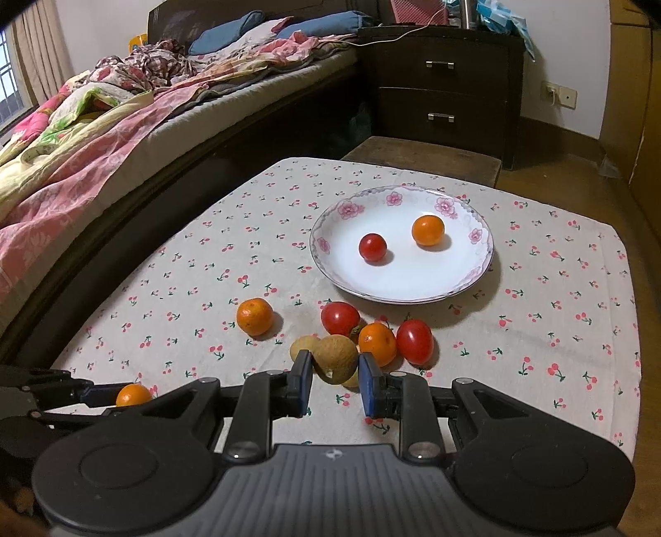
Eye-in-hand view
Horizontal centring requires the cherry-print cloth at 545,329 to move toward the left.
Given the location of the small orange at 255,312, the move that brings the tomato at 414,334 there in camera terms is 132 mm left, 14 mm up and 36 mm forward.
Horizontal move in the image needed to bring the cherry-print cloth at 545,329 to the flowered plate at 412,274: left.
